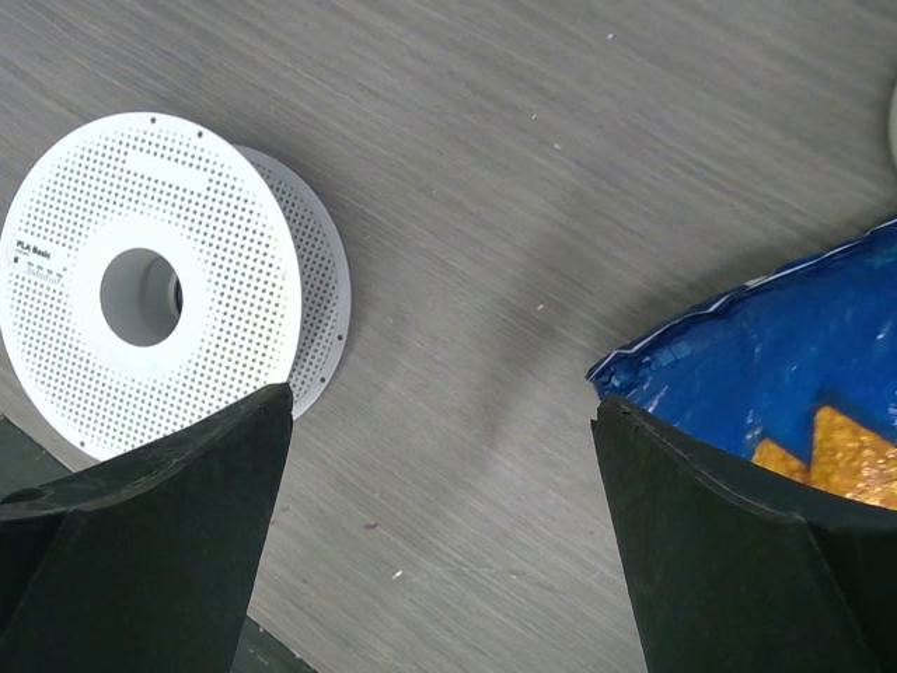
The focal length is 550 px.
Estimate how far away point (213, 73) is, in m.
0.35
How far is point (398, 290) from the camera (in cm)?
33.7
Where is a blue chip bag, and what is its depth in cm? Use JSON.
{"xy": [743, 370], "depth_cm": 26.0}
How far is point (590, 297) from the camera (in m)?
0.31
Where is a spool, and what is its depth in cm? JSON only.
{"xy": [160, 244], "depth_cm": 29.5}
